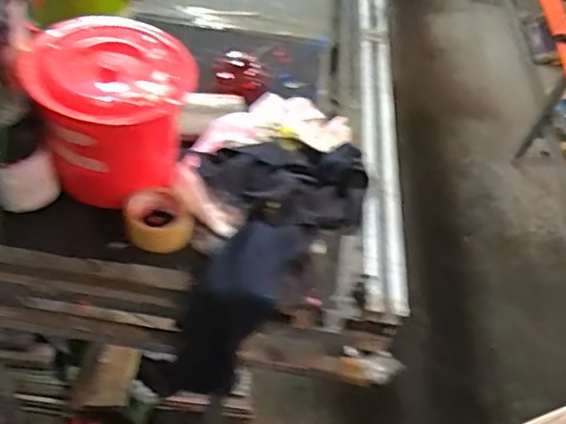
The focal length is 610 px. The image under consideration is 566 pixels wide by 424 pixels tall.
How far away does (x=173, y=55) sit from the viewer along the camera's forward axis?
2.909 ft

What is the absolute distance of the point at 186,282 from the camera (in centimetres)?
87.9

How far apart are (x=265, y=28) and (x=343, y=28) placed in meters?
0.180

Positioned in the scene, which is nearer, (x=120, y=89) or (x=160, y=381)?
(x=120, y=89)

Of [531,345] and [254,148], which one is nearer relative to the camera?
[254,148]

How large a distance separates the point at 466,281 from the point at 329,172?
1105 millimetres

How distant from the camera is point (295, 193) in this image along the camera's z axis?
3.200ft

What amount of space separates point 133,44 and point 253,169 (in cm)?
26.7

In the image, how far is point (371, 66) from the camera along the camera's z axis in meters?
1.279

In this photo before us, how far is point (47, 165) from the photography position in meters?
0.823

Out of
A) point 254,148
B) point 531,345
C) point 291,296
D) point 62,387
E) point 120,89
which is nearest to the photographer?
point 120,89

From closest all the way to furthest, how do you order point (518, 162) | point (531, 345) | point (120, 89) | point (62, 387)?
point (120, 89) → point (62, 387) → point (531, 345) → point (518, 162)

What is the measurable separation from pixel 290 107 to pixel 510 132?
5.501ft

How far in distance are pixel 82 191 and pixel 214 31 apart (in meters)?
0.548

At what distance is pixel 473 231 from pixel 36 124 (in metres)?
1.688

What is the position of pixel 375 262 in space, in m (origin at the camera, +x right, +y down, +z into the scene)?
(0.149, 0.081, 0.973)

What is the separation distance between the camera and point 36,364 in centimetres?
126.8

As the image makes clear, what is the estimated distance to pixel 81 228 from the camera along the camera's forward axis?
0.880 meters

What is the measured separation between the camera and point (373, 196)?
1.019 metres

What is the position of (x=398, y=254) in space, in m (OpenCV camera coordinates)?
(0.188, 0.070, 0.996)

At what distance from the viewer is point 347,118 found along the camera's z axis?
114.1 cm

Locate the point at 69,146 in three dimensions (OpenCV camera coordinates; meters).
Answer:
(-0.288, -0.089, 0.809)
